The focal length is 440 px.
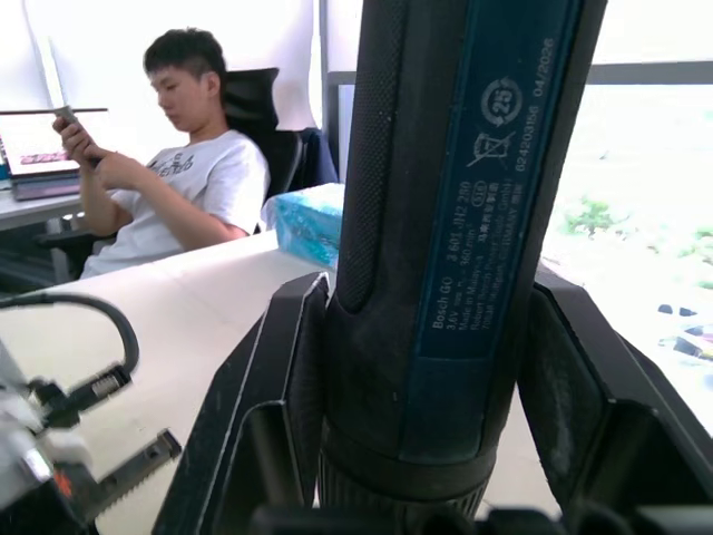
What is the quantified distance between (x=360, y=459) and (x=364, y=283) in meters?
0.034

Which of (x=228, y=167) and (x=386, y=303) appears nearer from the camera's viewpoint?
(x=386, y=303)

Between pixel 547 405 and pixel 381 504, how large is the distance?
3.6 cm

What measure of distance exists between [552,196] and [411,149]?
0.022 m

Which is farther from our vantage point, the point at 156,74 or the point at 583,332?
the point at 156,74

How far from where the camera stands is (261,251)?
2.525 feet

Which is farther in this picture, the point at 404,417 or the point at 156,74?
the point at 156,74

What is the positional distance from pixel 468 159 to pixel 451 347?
2.9 centimetres

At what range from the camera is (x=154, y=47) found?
110.0cm

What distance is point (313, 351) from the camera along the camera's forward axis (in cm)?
7.6

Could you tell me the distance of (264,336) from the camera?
0.069 m

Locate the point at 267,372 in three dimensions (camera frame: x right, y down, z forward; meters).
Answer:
(-0.013, 0.015, 0.062)

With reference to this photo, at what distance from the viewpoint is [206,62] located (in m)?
1.135

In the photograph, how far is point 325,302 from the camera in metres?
0.088

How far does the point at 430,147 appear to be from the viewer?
2.41 inches

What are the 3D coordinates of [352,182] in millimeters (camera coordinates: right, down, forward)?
(-1, -13, 69)

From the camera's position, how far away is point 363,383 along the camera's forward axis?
76 millimetres

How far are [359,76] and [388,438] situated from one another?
6.1cm

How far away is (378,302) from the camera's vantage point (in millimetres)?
70

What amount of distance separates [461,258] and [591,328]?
0.022 m

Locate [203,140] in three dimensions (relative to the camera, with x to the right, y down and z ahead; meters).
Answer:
(-0.427, -0.344, 1.210)
